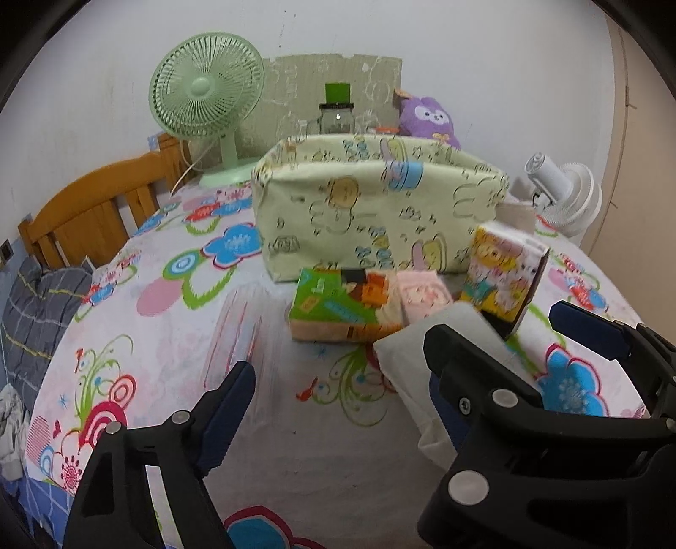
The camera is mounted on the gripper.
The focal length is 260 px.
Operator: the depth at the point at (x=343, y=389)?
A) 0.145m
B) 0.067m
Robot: A
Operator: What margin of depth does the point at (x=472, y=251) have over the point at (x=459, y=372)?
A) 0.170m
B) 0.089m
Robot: B
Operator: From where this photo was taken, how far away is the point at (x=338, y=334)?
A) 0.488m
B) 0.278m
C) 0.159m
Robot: C
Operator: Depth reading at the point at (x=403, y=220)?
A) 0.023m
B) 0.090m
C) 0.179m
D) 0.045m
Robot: C
